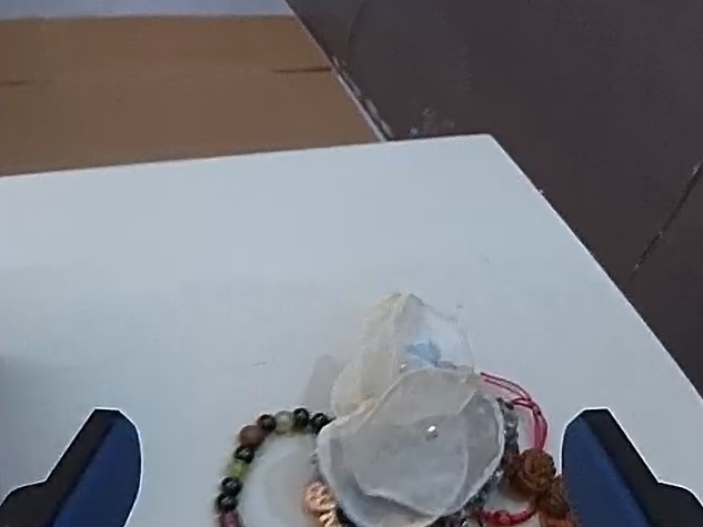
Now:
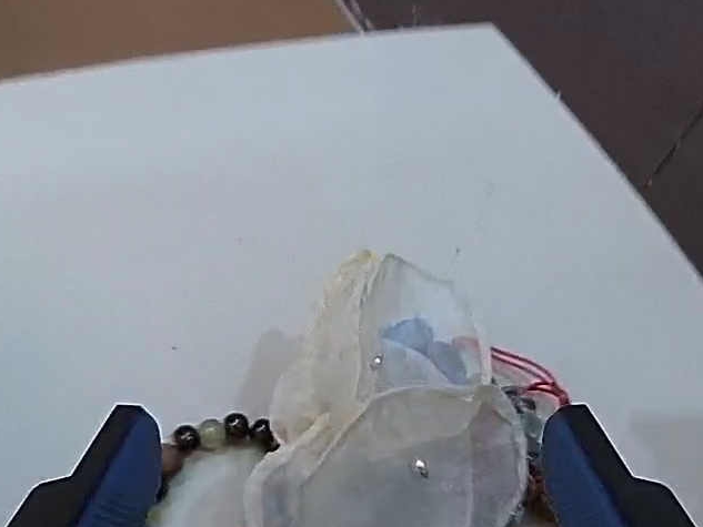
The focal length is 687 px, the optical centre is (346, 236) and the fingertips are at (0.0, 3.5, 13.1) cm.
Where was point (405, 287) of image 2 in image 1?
[423, 320]
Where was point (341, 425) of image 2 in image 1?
[378, 399]
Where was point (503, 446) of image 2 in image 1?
[488, 420]
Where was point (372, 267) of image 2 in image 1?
[401, 303]
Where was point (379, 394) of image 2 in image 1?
[403, 377]
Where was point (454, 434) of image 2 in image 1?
[455, 412]
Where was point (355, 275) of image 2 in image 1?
[390, 308]
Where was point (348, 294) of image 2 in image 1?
[384, 319]
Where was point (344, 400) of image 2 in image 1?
[382, 384]
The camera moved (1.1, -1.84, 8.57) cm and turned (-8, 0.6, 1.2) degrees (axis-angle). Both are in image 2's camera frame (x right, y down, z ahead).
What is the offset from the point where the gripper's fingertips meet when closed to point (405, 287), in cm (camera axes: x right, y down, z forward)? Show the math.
Same point in image 1: (423, 320)
Lens distortion: small
With the camera's turn undone = (423, 320) rotated by (8, -0.6, -1.2) degrees = (416, 222)
Disparity in y = 222 − 287 = -65 px
Pixels from centre = 222 − 236 = -14 px
Depth = (focal length × move down − pixels from centre × move ahead) ÷ disparity = (687 × (-1.84) − (-14) × 8.57) ÷ (-65) = (-1264.08 − (-119.98)) ÷ (-65) = -1144.1 ÷ (-65) = 17.6 cm
Right of the camera = (x − centre x) × depth ÷ focal length = (405 − 346) × 17.6 ÷ 687 = 1.5 cm
Down from the camera = (y − centre y) × depth ÷ focal length = (287 − 236) × 17.6 ÷ 687 = 1.3 cm
Offset = (right, down, depth) − fingertips = (1.5, 1.3, 17.6) − (0.0, 3.5, 13.1) = (1.5, -2.2, 4.5) cm
Between the fingers? no
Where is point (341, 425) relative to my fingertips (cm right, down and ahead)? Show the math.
Same point in image 1: (378, 399)
Lens distortion: small
With the camera's turn undone = (378, 399) rotated by (8, -0.6, -1.2) degrees = (372, 300)
Disparity in y = 300 − 425 = -125 px
Pixels from centre = 300 − 236 = 64 px
Depth = (focal length × move down − pixels from centre × move ahead) ÷ disparity = (687 × (-1.84) − 64 × 8.57) ÷ (-125) = (-1264.08 − 548.48) ÷ (-125) = -1812.56 ÷ (-125) = 14.5 cm
Right of the camera = (x − centre x) × depth ÷ focal length = (341 − 346) × 14.5 ÷ 687 = -0.1 cm
Down from the camera = (y − centre y) × depth ÷ focal length = (425 − 236) × 14.5 ÷ 687 = 4.0 cm
Offset = (right, down, depth) − fingertips = (-0.1, 4.0, 14.5) − (0.0, 3.5, 13.1) = (-0.1, 0.5, 1.4) cm
Between the fingers? maybe
